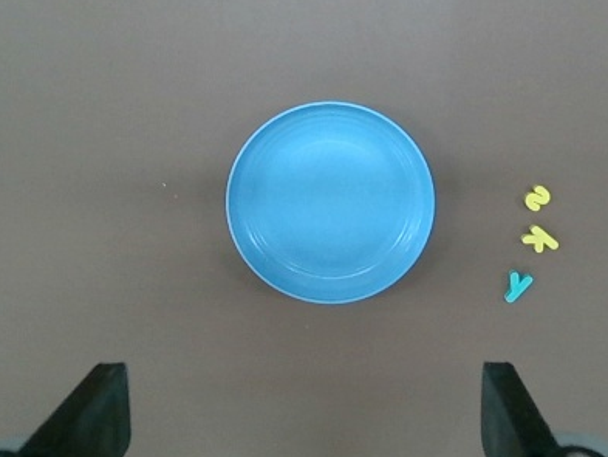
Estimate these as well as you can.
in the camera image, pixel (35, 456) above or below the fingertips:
below
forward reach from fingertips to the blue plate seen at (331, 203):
0.424 m
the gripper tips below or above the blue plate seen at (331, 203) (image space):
below
